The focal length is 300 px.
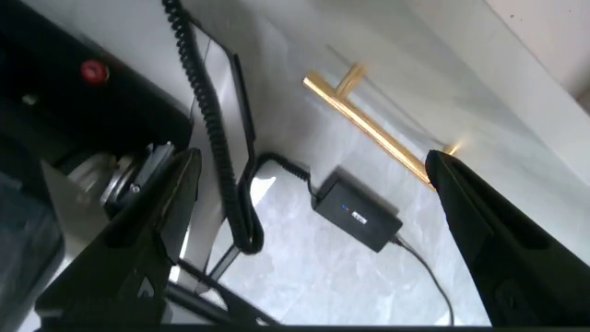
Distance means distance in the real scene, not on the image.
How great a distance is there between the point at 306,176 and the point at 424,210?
29.5 centimetres

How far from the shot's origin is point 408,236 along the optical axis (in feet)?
2.366

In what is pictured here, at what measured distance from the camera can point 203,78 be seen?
15.21 inches

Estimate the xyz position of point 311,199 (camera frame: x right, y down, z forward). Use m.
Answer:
(0.039, 0.076, 0.666)

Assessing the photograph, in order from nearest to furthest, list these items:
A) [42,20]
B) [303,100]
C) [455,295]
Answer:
[42,20]
[303,100]
[455,295]

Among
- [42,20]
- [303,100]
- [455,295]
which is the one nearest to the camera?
[42,20]

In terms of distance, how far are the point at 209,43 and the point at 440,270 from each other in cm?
76.6

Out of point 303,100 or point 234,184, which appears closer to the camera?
point 234,184

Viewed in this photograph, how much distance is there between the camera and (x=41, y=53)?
1.347 feet

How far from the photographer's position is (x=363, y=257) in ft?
2.389

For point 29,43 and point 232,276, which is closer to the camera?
point 29,43

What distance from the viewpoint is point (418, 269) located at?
75.6 centimetres

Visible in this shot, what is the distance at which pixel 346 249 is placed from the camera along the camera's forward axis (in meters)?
0.717

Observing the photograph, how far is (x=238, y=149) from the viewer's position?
0.434m

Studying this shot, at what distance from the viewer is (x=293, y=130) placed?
62.1 centimetres

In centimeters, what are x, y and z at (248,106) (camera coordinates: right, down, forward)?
(-6.4, -8.4, 42.7)

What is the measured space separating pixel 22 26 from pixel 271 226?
0.534 meters

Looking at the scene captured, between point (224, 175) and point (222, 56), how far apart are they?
0.162m

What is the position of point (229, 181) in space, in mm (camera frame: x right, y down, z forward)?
(-93, 23, 438)

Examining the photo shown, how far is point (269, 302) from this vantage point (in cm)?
77.0

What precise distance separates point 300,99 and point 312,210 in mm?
248

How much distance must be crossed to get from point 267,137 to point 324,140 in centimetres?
11.9

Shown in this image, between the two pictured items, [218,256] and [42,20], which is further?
[218,256]
